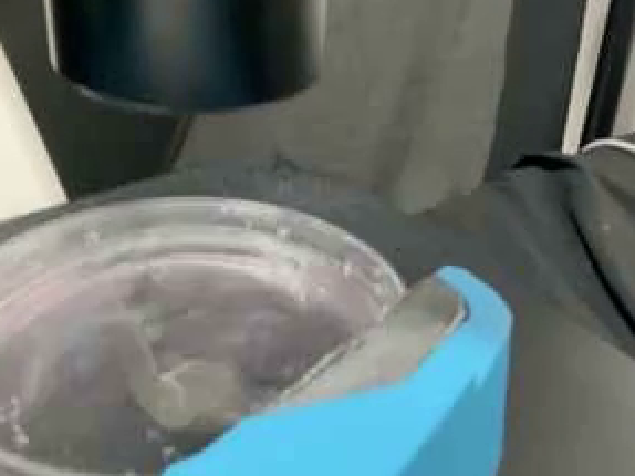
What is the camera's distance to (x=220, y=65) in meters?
0.118

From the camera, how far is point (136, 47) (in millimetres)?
118

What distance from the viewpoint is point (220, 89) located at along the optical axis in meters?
0.119

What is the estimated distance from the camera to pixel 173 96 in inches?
4.71
